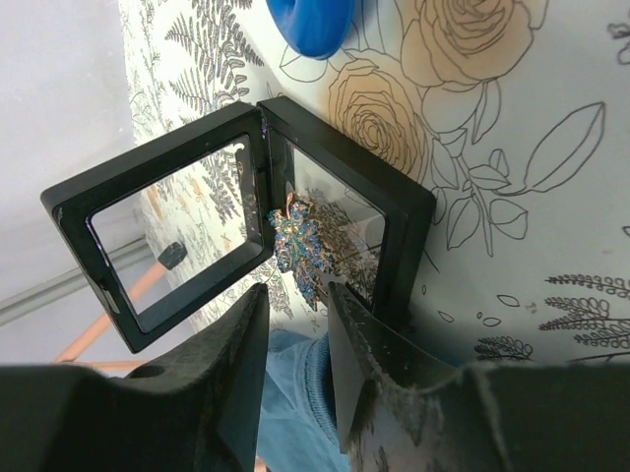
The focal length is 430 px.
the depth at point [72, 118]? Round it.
14 inches
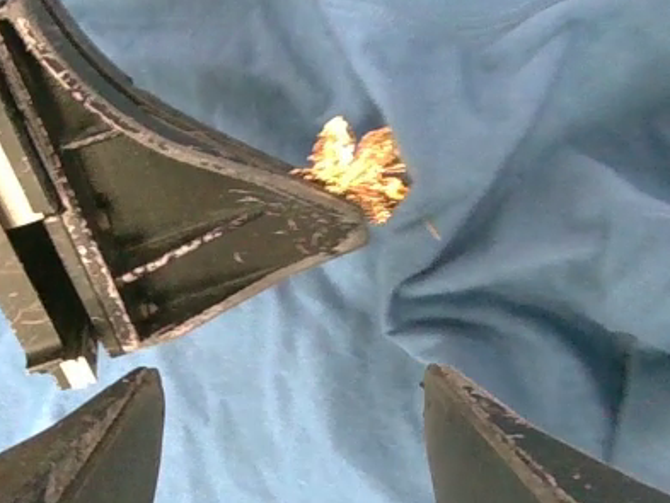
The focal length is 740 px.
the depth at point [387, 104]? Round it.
10 inches
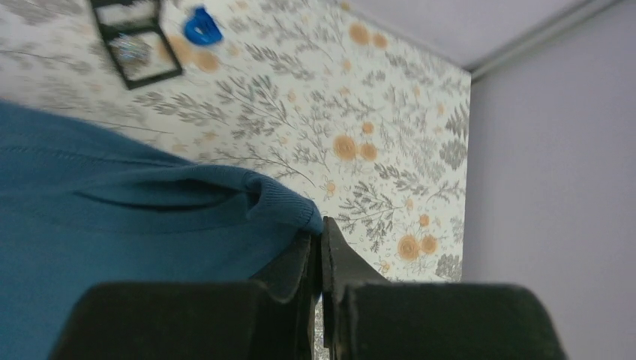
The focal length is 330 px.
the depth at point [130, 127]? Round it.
15 inches
